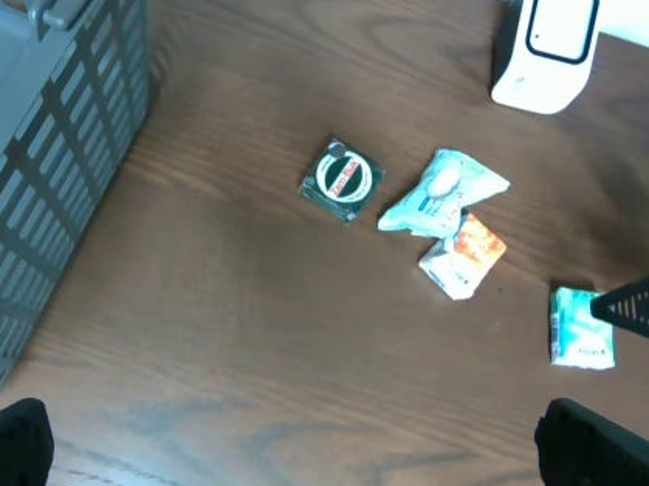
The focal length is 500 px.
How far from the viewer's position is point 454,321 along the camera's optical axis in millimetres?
509

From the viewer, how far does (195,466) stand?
16.67 inches

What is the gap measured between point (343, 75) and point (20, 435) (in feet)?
1.731

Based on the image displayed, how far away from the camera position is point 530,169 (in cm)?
57.6

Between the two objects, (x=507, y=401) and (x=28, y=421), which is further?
(x=507, y=401)

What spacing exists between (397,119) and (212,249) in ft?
0.809

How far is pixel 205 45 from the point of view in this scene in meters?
0.533

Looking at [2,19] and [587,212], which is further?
[587,212]

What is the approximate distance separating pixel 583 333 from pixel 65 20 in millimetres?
504

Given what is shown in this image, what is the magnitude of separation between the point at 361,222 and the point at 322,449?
0.221 meters

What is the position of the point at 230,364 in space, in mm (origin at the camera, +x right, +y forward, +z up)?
(-87, 453, -111)

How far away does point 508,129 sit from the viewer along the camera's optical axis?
585 millimetres

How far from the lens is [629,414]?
1.706 ft

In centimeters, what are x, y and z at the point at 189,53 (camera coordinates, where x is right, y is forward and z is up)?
(-14.3, 52.6, 20.1)

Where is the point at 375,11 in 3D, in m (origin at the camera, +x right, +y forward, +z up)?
(0.058, 0.591, 0.268)

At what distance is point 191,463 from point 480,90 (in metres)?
0.498

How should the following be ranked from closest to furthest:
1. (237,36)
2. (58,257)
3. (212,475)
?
(58,257)
(212,475)
(237,36)

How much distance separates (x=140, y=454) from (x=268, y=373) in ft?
0.425

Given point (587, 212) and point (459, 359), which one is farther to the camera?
point (587, 212)

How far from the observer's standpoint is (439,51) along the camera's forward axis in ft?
1.948

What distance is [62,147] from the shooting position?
290mm

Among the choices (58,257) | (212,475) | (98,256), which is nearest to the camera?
(58,257)

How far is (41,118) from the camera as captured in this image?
245 millimetres
